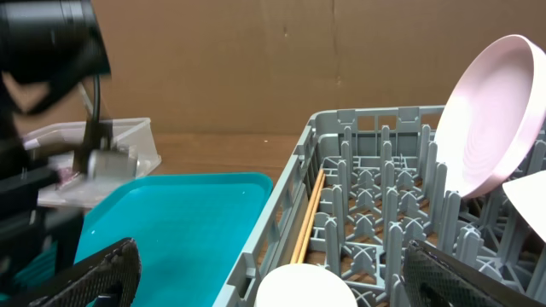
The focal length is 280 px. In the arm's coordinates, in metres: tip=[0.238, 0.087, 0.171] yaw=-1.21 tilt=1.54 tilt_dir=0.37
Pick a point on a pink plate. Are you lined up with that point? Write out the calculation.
Pink plate: at (495, 115)
Where the gripper would land if lowered vertically: below the picture
Offset right in the picture ~ 0.238 m
Offset up in the picture ~ 0.221 m
Picture right, in the arm's axes = (cos(yaw), sin(yaw)) = (cos(-1.21), sin(-1.21)) = (0.353, -0.936)
Picture up, in the arm's axes = (-sin(yaw), cos(yaw)) = (0.936, 0.353)
Move = offset right * picture right + offset up * picture up = 0.238 * (0.353, -0.936) + 0.221 * (0.936, 0.353) = (0.291, -0.145) m
Target = tip + move = (0.238, 0.087) + (0.291, -0.145) = (0.529, -0.058) m
Length of the move = sqrt(0.291**2 + (-0.145)**2) = 0.325 m
Lined up (within 0.02 m)? 0.325 >= 0.02, so no
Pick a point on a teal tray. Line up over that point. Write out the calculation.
Teal tray: at (180, 223)
Where the gripper would land if lowered vertically: below the picture
Offset right in the picture ~ -0.168 m
Offset up in the picture ~ 0.256 m
Picture right, in the arm's axes = (cos(yaw), sin(yaw)) = (cos(-1.21), sin(-1.21)) = (0.353, -0.936)
Picture up, in the arm's axes = (-sin(yaw), cos(yaw)) = (0.936, 0.353)
Move = offset right * picture right + offset up * picture up = -0.168 * (0.353, -0.936) + 0.256 * (0.936, 0.353) = (0.180, 0.248) m
Target = tip + move = (0.238, 0.087) + (0.180, 0.248) = (0.418, 0.335) m
Length of the move = sqrt(0.180**2 + 0.248**2) = 0.306 m
Lined up to begin with (within 0.02 m)? 0.306 >= 0.02, so no
